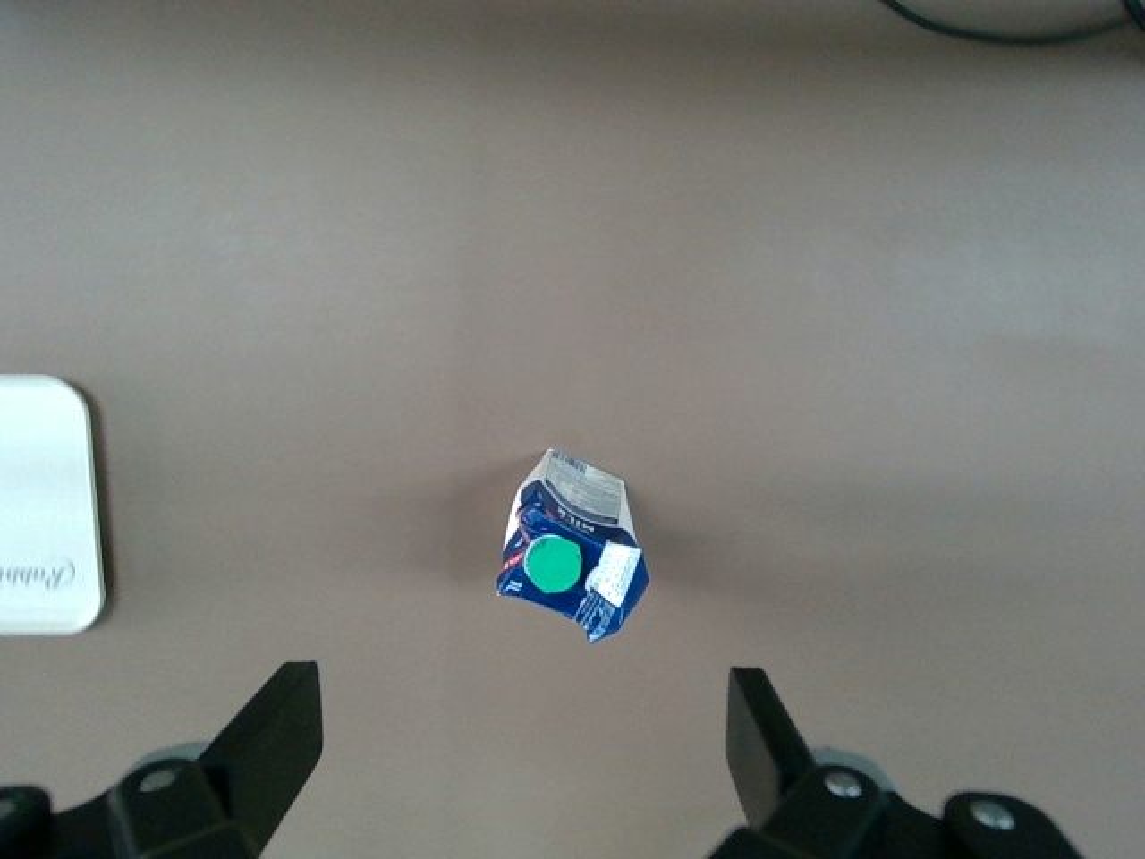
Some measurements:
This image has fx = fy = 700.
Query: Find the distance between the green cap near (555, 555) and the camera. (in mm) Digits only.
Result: 402
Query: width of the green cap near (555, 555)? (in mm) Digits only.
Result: 32
